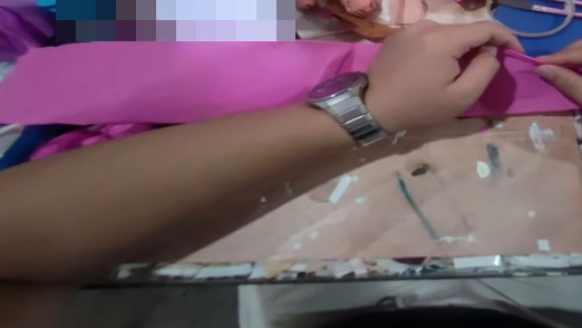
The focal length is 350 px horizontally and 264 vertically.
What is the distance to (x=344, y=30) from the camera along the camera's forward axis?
12.42 inches

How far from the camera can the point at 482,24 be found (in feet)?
0.626

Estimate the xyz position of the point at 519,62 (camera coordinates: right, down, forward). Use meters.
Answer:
(0.161, -0.091, 0.218)

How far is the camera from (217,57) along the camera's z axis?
0.914 ft

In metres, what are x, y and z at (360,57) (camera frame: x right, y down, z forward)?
(0.049, -0.116, 0.298)

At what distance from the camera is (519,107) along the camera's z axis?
9.59 inches

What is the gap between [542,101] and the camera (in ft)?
0.750

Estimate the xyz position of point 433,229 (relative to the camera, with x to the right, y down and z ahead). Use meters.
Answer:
(0.101, 0.069, 0.277)

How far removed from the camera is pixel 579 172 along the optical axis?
0.239m

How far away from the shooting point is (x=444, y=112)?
0.222 metres

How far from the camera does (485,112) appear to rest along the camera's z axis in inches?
10.27

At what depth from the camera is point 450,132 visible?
0.909 feet
